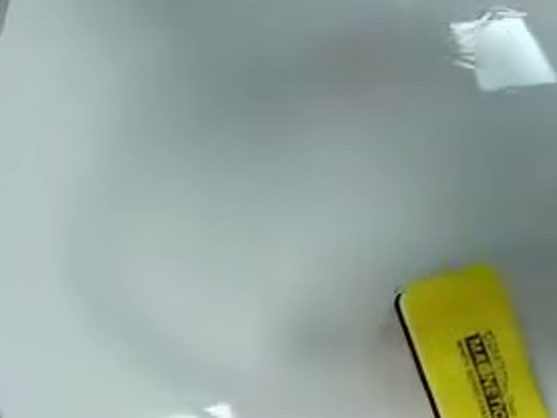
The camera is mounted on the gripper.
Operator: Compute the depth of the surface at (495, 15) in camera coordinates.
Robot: About 10.1 inches from the camera.
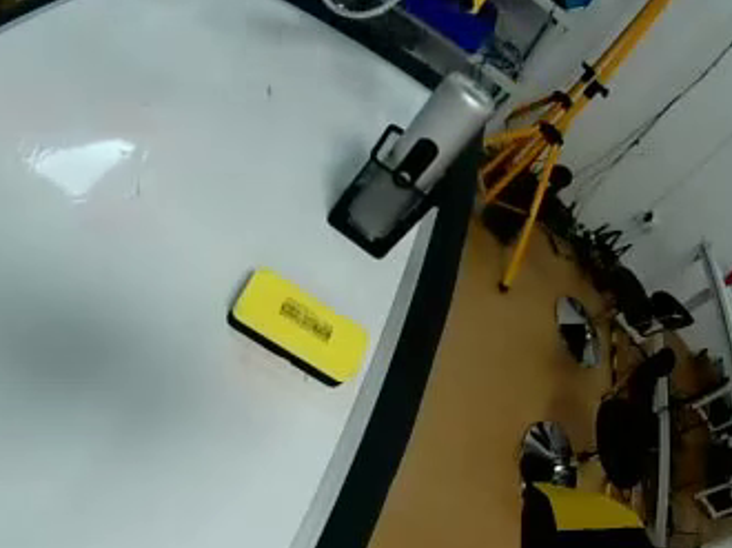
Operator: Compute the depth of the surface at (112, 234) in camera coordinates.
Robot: About 13.4 inches from the camera.
